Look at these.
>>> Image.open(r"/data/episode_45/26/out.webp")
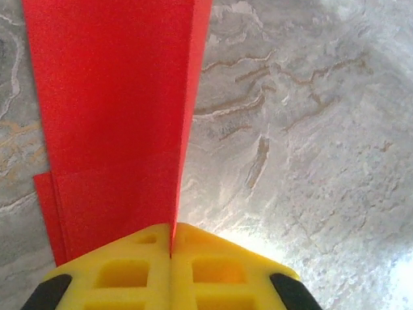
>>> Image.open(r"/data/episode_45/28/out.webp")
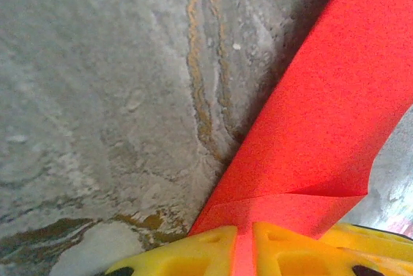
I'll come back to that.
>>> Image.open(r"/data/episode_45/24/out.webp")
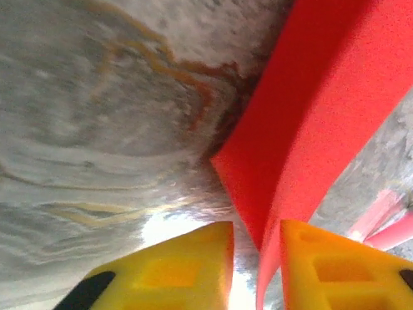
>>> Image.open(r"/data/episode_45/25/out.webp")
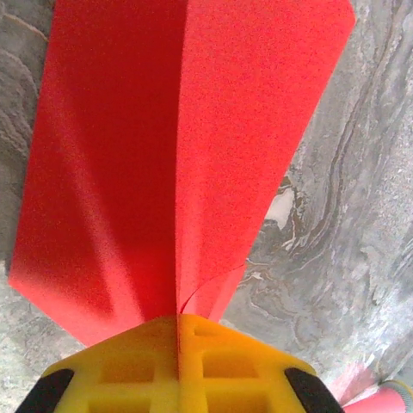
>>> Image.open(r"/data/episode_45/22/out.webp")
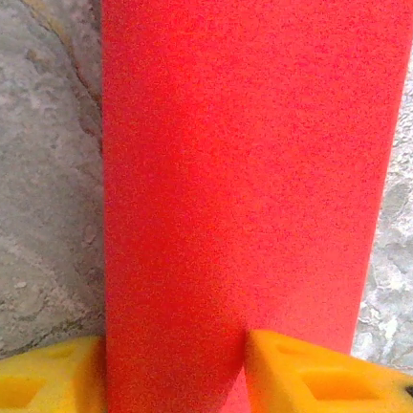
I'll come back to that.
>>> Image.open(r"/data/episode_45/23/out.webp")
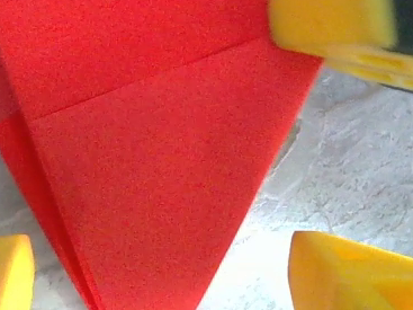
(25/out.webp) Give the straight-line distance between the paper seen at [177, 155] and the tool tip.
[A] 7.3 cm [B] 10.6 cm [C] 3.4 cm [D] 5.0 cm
D
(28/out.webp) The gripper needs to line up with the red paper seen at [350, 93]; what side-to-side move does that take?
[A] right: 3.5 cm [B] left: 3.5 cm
A
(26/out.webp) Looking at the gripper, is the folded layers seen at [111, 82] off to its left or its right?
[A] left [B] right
A
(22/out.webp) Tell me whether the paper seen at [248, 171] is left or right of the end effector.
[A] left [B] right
B
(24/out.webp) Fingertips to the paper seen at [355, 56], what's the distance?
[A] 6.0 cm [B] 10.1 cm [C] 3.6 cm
A
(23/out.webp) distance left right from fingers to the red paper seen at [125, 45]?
Left: 0.9 cm.
